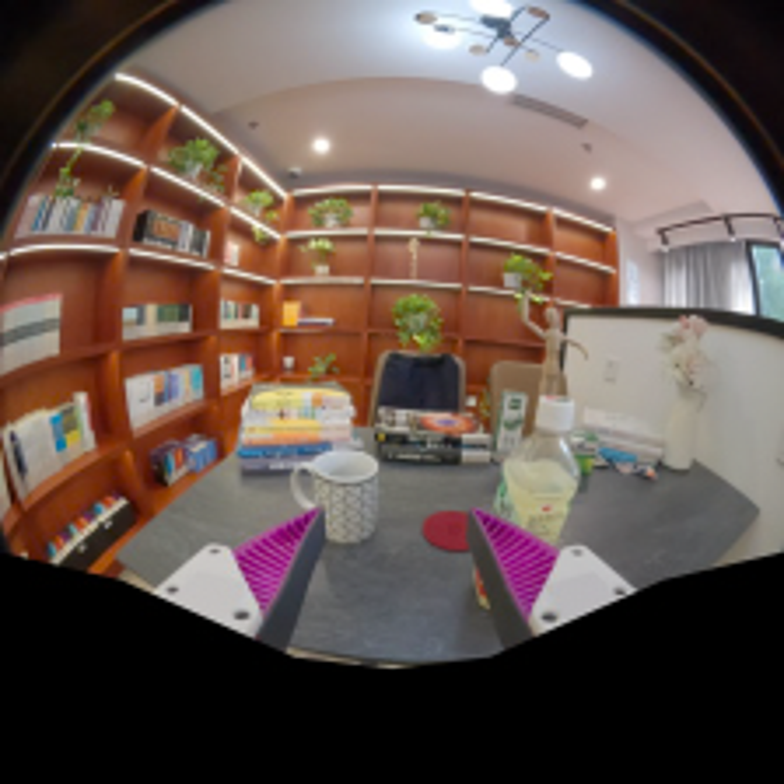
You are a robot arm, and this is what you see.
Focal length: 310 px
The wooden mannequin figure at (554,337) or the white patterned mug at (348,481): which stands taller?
The wooden mannequin figure is taller.
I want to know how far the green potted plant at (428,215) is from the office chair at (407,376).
That's roughly 1770 millimetres.
